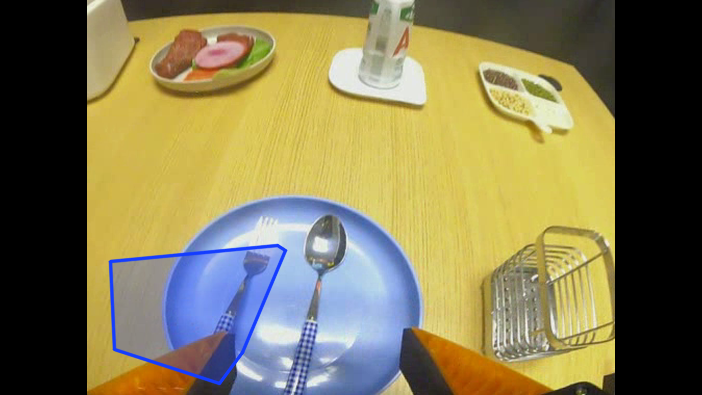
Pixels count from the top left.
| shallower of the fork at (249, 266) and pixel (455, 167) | fork at (249, 266) |
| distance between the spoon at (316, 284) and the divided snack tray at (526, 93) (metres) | 0.459 |
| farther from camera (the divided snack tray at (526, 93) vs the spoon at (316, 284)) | divided snack tray |
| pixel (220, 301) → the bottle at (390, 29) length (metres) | 0.393 |
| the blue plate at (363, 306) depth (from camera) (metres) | 0.260 |
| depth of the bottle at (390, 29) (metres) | 0.377 |
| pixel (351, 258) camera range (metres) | 0.284 |
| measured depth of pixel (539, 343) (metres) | 0.208 |
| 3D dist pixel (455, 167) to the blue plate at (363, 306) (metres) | 0.208 |
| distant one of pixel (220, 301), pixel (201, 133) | pixel (201, 133) |
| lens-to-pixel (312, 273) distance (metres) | 0.273 |
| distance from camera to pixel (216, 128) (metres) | 0.377 |
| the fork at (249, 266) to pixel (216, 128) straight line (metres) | 0.209 |
